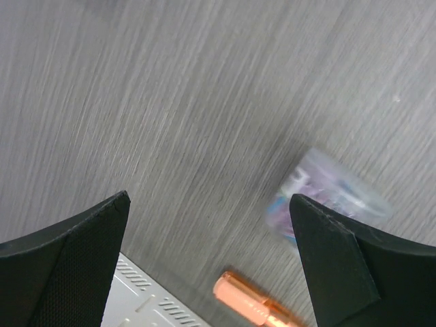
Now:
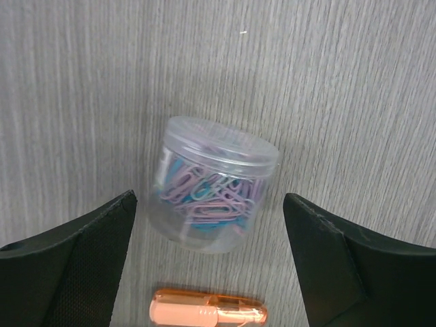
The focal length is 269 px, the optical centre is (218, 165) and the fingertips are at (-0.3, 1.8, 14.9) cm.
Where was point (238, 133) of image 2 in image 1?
[355, 177]
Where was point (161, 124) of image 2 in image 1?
[292, 146]
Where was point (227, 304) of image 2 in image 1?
[278, 312]
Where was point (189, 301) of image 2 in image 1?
[249, 292]
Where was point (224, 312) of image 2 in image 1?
[273, 318]
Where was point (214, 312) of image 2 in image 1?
[265, 314]
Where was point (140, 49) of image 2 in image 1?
[303, 84]
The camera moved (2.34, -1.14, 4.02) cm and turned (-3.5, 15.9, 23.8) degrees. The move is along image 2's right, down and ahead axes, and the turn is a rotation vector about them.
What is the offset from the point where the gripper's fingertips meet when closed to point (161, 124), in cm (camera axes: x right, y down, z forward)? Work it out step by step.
Same point in image 1: (292, 146)
Lens distortion: small
Without the rotation = (292, 146) rotated by (3.5, -15.9, -23.8) degrees = (201, 118)
Disparity in x = 201 - 161 = 40 px
Pixels from centre = 201 - 218 = -17 px
Depth = (focal length × move right - pixels from centre × move ahead) / disparity = (269 × 2.34 - (-17) × 4.02) / 40 = (629.46 - (-68.34)) / 40 = 697.8 / 40 = 17.4 cm
Right of the camera = (x - centre x) × depth / focal length = (161 - 218) × 17.4 / 269 = -3.7 cm
Down from the camera = (y - centre y) × depth / focal length = (124 - 165) × 17.4 / 269 = -2.7 cm
Offset = (right, down, depth) - fingertips = (-3.7, -2.7, 17.4) - (-0.3, 1.8, 14.9) = (-3.4, -4.5, 2.5) cm
Would closing now pinch that exact spot? no
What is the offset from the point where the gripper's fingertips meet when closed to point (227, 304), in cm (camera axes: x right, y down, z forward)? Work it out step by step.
Same point in image 1: (278, 312)
Lens distortion: small
Without the rotation = (278, 312) rotated by (3.5, -15.9, -23.8) degrees = (250, 266)
Disparity in y = 266 - 304 = -38 px
Pixels from centre = 266 - 165 = 101 px
Depth = (focal length × move down - pixels from centre × move ahead) / disparity = (269 × (-1.14) - 101 × 4.02) / (-38) = (-306.66 - 406.02) / (-38) = -712.68 / (-38) = 18.8 cm
Right of the camera = (x - centre x) × depth / focal length = (227 - 218) × 18.8 / 269 = 0.6 cm
Down from the camera = (y - centre y) × depth / focal length = (304 - 165) × 18.8 / 269 = 9.7 cm
Offset = (right, down, depth) - fingertips = (0.6, 9.7, 18.8) - (-0.3, 1.8, 14.9) = (0.9, 7.9, 3.9) cm
Would closing now pinch that exact spot? no
